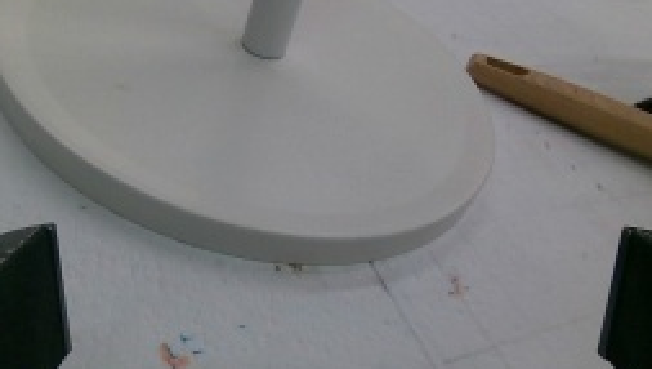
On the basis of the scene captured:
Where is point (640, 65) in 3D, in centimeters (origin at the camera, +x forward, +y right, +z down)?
(43.3, 22.8, -8.6)

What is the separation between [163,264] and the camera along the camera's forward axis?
0.16m

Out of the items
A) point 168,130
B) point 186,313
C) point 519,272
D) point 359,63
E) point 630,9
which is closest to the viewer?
point 186,313

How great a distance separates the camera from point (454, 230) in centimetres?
21.7

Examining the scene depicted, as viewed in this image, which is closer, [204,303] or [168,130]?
[204,303]

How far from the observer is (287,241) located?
168 mm

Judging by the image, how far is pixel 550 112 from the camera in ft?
1.03

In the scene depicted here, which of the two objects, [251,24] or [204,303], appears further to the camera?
[251,24]

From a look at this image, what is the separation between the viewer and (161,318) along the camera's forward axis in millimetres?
143

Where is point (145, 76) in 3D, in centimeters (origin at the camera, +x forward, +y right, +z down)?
(20.2, -6.7, -4.0)

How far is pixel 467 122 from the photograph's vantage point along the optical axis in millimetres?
259

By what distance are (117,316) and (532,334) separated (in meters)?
0.13

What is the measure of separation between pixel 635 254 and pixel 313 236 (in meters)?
0.09

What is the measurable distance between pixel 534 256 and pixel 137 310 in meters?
0.15

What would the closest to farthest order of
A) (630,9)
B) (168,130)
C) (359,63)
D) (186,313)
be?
1. (186,313)
2. (168,130)
3. (359,63)
4. (630,9)

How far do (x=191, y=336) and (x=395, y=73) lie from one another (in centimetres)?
17.0

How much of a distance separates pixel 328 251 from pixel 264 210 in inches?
0.95

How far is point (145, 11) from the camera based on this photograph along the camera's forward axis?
9.20 inches

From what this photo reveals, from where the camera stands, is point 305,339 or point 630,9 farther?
point 630,9

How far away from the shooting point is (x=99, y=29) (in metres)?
0.21

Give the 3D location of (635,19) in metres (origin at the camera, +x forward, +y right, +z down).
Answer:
(0.522, 0.269, -0.144)

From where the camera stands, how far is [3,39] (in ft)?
0.62

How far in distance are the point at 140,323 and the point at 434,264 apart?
0.10 meters
